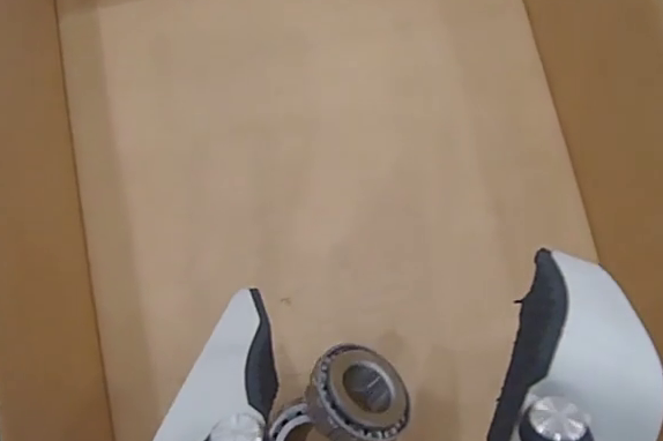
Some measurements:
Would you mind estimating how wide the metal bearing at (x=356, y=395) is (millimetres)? About 36 mm.
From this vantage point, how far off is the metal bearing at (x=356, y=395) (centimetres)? 18.3 cm.
